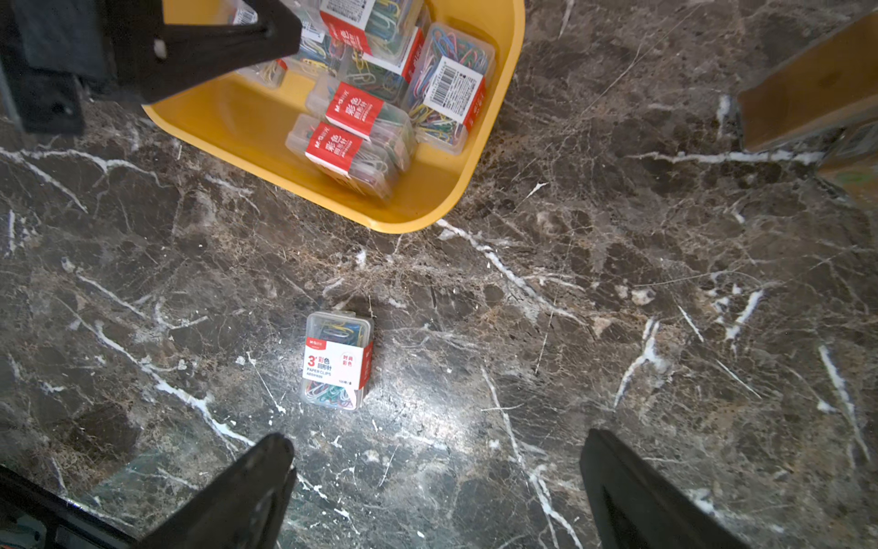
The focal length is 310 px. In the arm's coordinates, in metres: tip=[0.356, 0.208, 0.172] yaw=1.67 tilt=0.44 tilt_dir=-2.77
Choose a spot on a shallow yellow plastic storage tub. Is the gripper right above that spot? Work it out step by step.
Shallow yellow plastic storage tub: at (236, 119)
Going straight down, the gripper lands at: (464, 329)
Offset right in the image ≈ -0.195 m
Offset up in the image ≈ 0.165 m
Image right, in the arm's axes = (cos(yaw), sin(yaw)) = (cos(1.67), sin(1.67)) = (-0.099, 0.995)
Image up, in the arm's axes = (-sin(yaw), cos(yaw)) = (-0.995, -0.099)
Move = offset right × image right + offset up × image up = -0.195 × (-0.099, 0.995) + 0.165 × (-0.995, -0.099) = (-0.145, -0.210) m
Target = tip + move = (0.356, 0.208) + (-0.145, -0.210) = (0.211, -0.002) m
Length of the move = √((-0.145)² + (-0.210)²) = 0.255 m
Lined up (within 0.02 m)? 0.255 ≥ 0.02, so no
